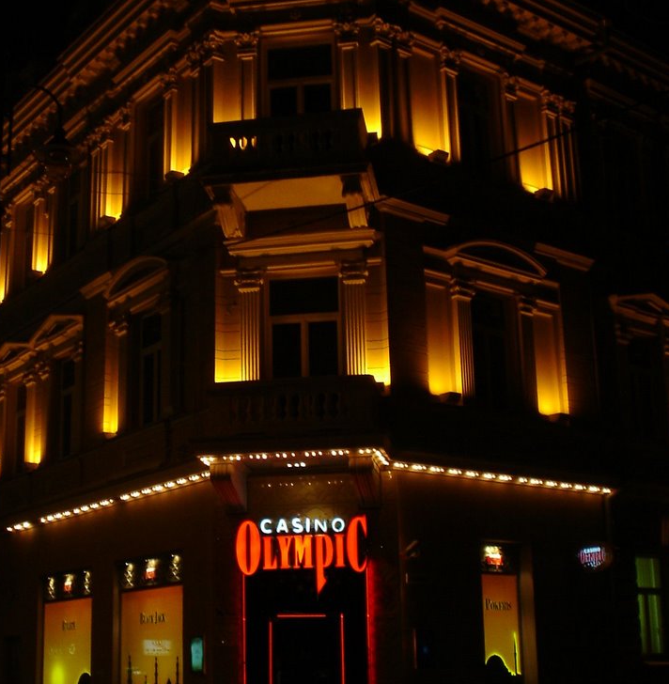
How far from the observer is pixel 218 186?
19.4 metres

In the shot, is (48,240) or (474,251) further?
(48,240)

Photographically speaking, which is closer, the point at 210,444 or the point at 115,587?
the point at 210,444

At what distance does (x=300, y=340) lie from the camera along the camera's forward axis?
2021 centimetres

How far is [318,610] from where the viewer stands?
61.9 feet

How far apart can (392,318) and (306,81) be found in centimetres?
512

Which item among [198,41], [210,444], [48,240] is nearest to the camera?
[210,444]

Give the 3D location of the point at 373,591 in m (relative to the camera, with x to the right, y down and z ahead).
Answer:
(0.64, 4.09, 18.71)

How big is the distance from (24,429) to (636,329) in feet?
46.3

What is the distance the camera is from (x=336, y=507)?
1905cm

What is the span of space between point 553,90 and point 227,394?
10770mm

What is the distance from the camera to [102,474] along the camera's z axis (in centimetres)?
2273

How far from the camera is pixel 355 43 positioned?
21.3 metres

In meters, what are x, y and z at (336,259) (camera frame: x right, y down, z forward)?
(0.04, -1.45, 20.12)

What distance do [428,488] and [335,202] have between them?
5272 millimetres

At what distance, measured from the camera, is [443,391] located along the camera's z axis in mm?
20469

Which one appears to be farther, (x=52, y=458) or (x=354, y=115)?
(x=52, y=458)

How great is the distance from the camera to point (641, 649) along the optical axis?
73.6 ft

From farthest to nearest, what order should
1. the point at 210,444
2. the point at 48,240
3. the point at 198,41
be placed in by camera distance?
1. the point at 48,240
2. the point at 198,41
3. the point at 210,444

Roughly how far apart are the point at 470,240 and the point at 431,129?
2.34 meters

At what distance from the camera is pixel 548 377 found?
22.5 meters

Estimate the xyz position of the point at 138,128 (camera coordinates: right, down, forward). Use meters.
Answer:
(-4.12, -4.49, 23.96)

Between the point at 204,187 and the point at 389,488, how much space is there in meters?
6.11
